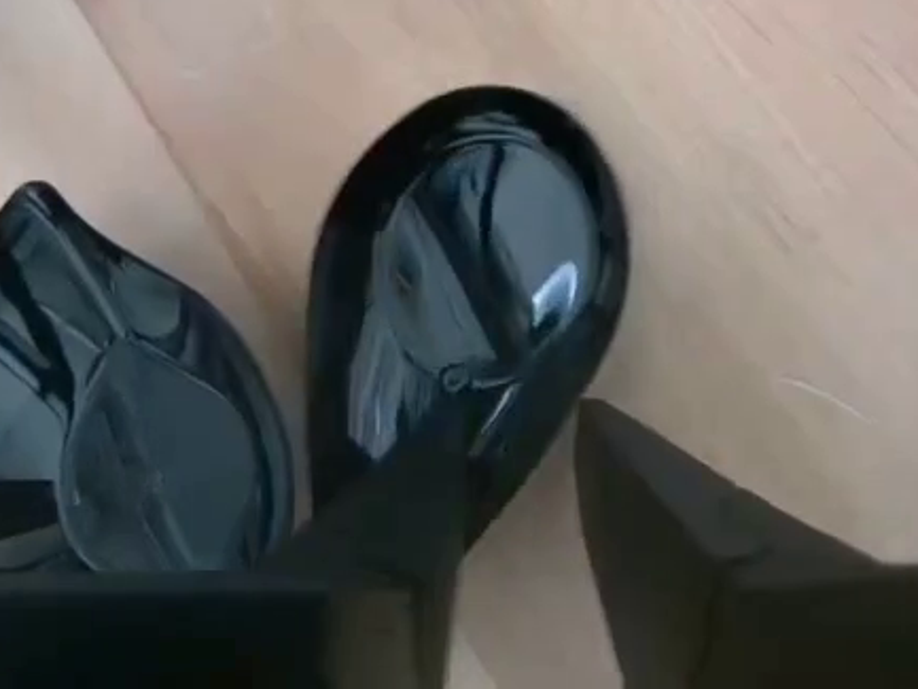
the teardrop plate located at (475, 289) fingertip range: 1.0 in
